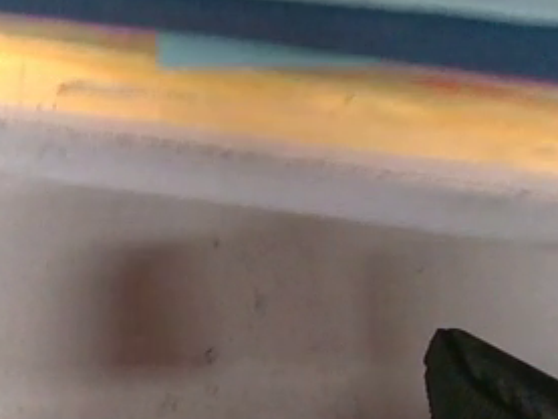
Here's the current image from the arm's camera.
**How far is the spot at <524, 152> from where the picture was taken?
1. 5.7 inches
2. 3.7 inches**
2.

**Which is closer to where the photo was taken from, the spot at <375, 351> or the spot at <440, 25>?
1. the spot at <375, 351>
2. the spot at <440, 25>**
2.

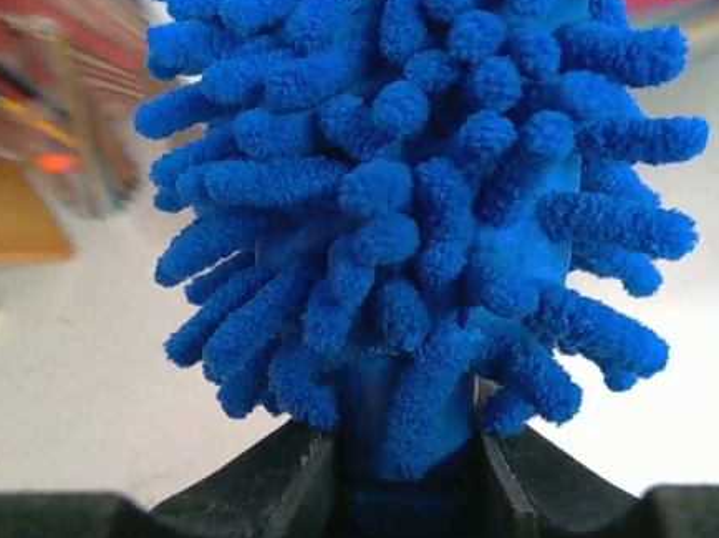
**How far is the spot at <169, 467> from where the picture was taken?
1. 42.1 inches
2. 20.8 inches**
2.

**Which is closer to where the photo was taken from, the spot at <161, 47> or the spot at <231, 437>?
1. the spot at <231, 437>
2. the spot at <161, 47>**
2.

